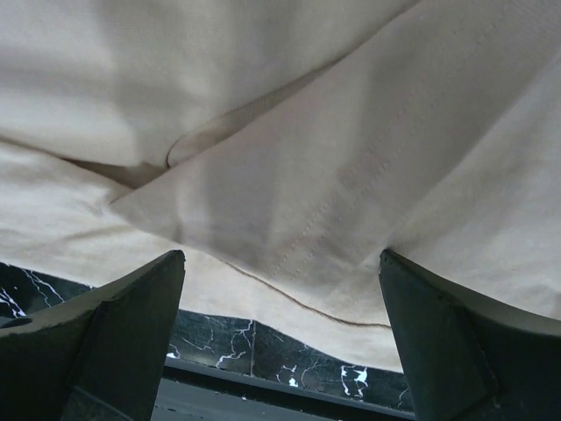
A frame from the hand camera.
Operator: How much reach is still needed along the approach axis to get level with the stitched hem at [319, 217] (centimeters)?
Robot: 0.8 centimeters
Operator: Lateral offset direction of the stitched hem at [319, 217] relative to the TCP: left or right?
Robot: Right
